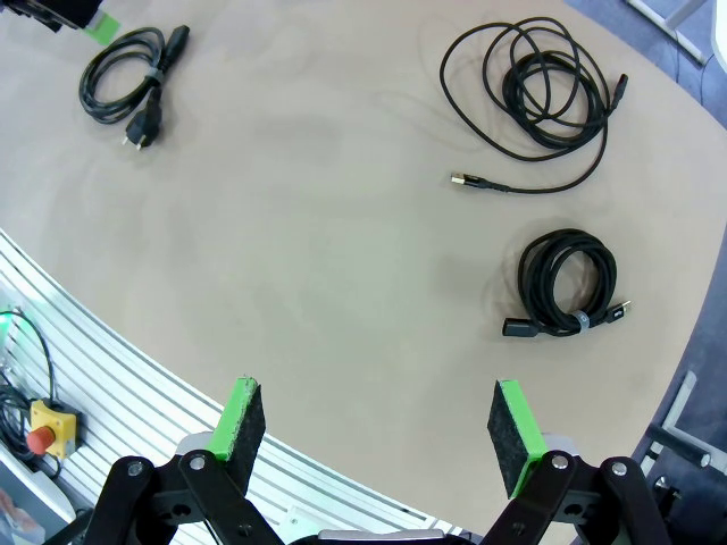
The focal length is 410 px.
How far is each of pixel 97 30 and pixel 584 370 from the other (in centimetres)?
53.7

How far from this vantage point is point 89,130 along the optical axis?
1.297 ft

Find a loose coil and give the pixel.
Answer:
(557, 102)

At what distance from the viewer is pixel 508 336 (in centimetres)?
37.9

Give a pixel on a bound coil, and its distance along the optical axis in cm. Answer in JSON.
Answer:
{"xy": [533, 279], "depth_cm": 36.5}

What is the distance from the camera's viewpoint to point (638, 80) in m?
0.38

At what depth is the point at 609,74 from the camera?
14.89 inches

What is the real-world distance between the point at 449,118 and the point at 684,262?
319 millimetres

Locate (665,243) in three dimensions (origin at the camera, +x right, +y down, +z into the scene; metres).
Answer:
(0.338, -0.043, 0.375)

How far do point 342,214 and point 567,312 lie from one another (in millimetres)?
244

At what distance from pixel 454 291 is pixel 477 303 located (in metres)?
0.03

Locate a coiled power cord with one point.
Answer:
[144,115]

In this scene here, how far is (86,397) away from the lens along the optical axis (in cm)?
54.0

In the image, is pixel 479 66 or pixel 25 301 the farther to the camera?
pixel 25 301

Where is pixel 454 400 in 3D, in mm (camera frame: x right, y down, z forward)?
(87, 114, 380)

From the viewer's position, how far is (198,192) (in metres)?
0.39

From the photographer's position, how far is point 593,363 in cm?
37.6

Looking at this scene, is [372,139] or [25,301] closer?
[372,139]

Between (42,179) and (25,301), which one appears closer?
(42,179)

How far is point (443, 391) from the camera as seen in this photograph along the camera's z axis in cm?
38.0
